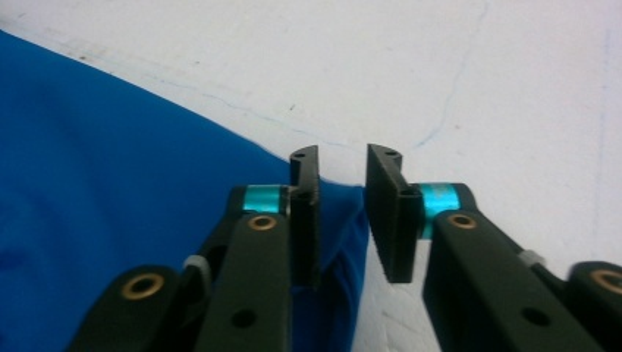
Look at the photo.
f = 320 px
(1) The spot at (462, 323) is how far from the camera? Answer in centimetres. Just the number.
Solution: 5.9
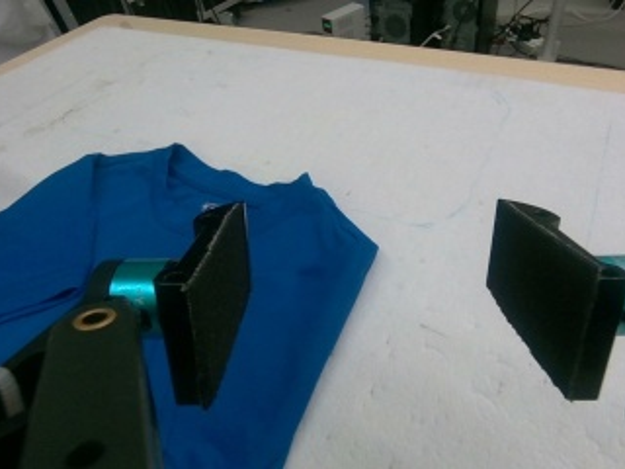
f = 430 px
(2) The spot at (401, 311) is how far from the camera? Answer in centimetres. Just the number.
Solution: 22.2
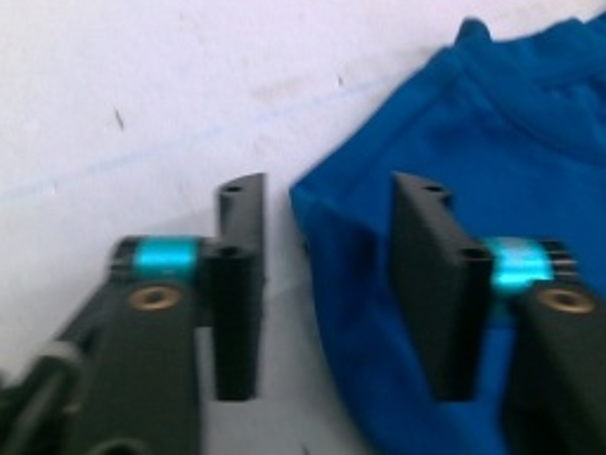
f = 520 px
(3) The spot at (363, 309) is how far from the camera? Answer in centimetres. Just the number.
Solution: 10.2
